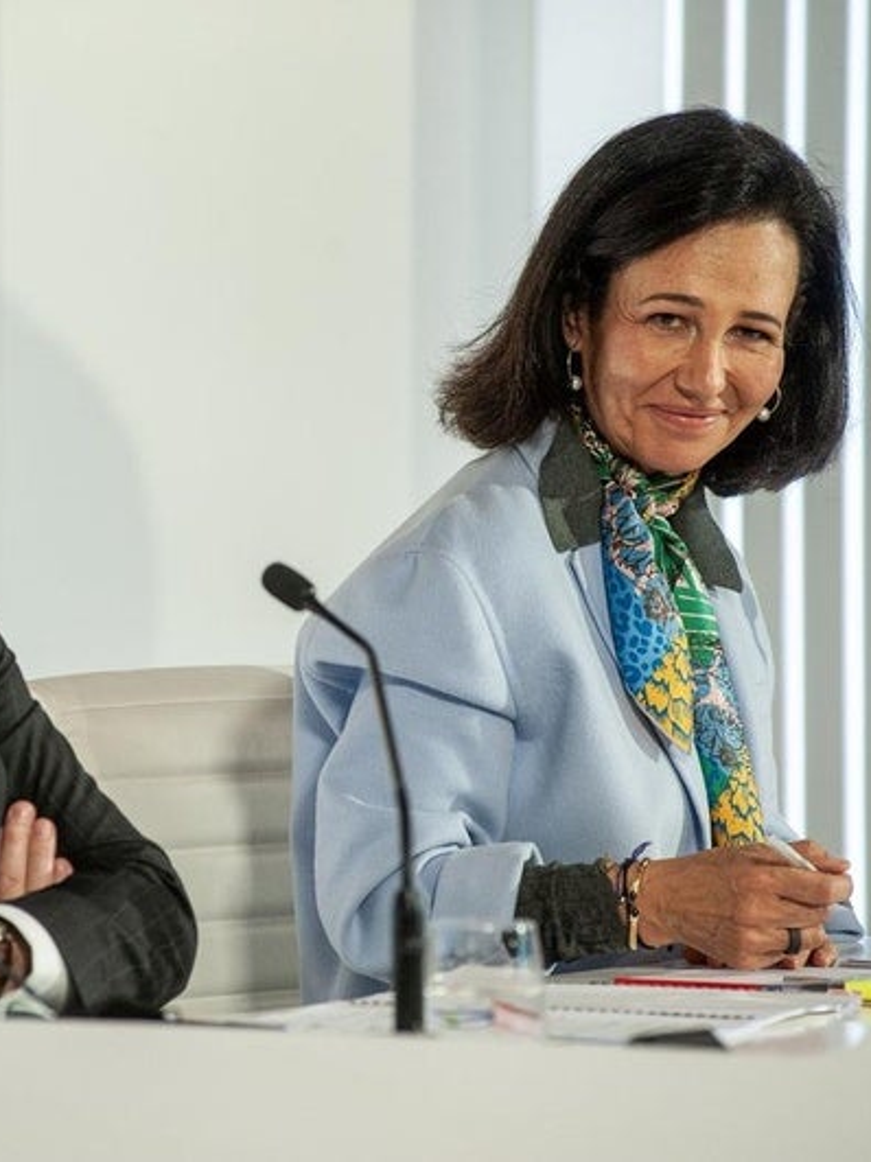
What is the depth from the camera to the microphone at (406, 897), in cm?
325.2
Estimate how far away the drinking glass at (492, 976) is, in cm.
342.0
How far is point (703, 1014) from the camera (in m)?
3.914
